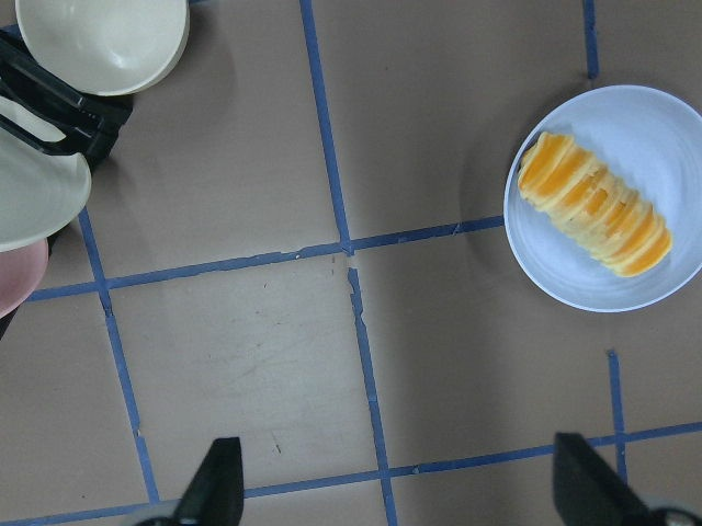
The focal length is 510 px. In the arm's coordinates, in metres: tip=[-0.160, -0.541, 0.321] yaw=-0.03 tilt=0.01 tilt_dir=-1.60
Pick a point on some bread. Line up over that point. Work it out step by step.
Bread: pixel (590, 205)
Going straight down, the gripper lands at: (369, 281)
Gap right in the image: about 0.186 m
Gap up in the image: about 0.070 m
Image right, in the arm's axes = (cos(yaw), sin(yaw)) = (cos(-0.03), sin(-0.03)) = (1.000, -0.030)
Image up, in the arm's axes = (-sin(yaw), cos(yaw)) = (0.030, 1.000)
Move = gap right * image right + gap up * image up = 0.186 * (1.000, -0.030) + 0.070 * (0.030, 1.000) = (0.188, 0.064) m
Goal = tip + move = (-0.160, -0.541) + (0.188, 0.064) = (0.028, -0.477) m
Distance to move = sqrt(0.188^2 + 0.064^2) = 0.199 m
Lined up before the move (within 0.02 m)? 0.199 >= 0.02, so no
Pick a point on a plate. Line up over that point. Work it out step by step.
Plate: pixel (640, 128)
Going straight down, the gripper lands at: (369, 281)
Gap right in the image: about 0.245 m
Gap up in the image: about 0.137 m
Image right, in the arm's axes = (cos(yaw), sin(yaw)) = (cos(-0.03), sin(-0.03)) = (1.000, -0.030)
Image up, in the arm's axes = (-sin(yaw), cos(yaw)) = (0.030, 1.000)
Move = gap right * image right + gap up * image up = 0.245 * (1.000, -0.030) + 0.137 * (0.030, 1.000) = (0.249, 0.130) m
Goal = tip + move = (-0.160, -0.541) + (0.249, 0.130) = (0.089, -0.411) m
Distance to move = sqrt(0.249^2 + 0.130^2) = 0.281 m
Lined up before the move (within 0.02 m)? 0.281 >= 0.02, so no
